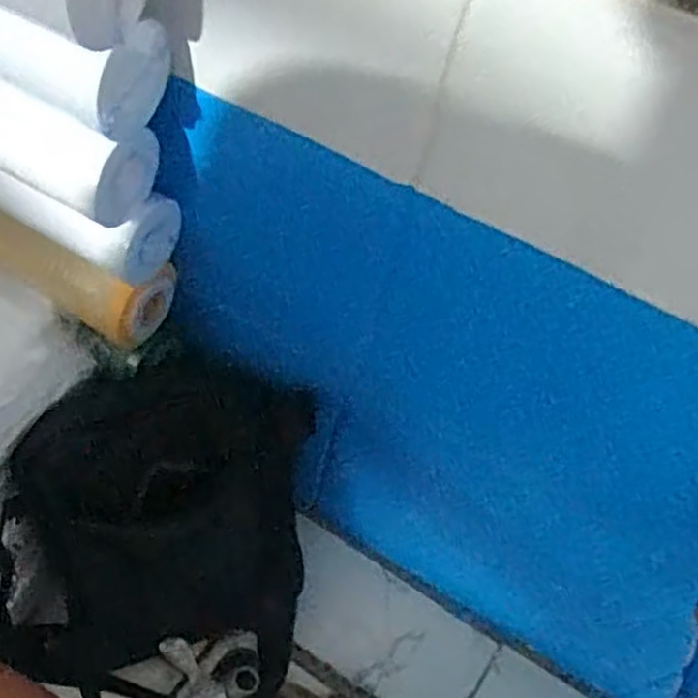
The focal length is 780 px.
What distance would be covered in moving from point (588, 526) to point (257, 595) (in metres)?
0.269

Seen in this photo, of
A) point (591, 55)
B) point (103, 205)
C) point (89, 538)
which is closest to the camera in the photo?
point (591, 55)

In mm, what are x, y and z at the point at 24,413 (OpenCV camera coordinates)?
(-225, 45, 505)

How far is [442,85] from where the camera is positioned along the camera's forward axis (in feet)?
1.176

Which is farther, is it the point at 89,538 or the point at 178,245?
the point at 89,538

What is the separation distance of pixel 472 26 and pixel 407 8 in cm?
2.9

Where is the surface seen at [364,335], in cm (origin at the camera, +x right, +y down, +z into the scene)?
(0.8, -0.7, 55.9)

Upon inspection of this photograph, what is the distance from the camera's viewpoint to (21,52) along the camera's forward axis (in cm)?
37.9

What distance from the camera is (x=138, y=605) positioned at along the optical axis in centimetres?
61.7

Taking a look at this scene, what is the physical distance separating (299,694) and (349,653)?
0.056m

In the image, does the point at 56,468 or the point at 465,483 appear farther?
the point at 465,483

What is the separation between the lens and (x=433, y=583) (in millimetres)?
700

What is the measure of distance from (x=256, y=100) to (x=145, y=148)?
0.241 ft

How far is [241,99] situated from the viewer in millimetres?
416

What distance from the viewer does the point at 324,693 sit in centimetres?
64.5

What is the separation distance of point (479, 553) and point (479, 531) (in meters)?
0.024

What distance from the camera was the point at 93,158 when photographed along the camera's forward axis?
15.83 inches

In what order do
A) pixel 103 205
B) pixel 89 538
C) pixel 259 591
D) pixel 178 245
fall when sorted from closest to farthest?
pixel 103 205, pixel 178 245, pixel 89 538, pixel 259 591

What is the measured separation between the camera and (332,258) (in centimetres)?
51.7

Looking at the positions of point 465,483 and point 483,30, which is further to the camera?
point 465,483

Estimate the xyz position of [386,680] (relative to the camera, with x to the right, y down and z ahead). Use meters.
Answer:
(0.031, 0.289, 0.661)

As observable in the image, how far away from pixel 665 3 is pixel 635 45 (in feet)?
0.056

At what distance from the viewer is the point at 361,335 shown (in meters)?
0.559
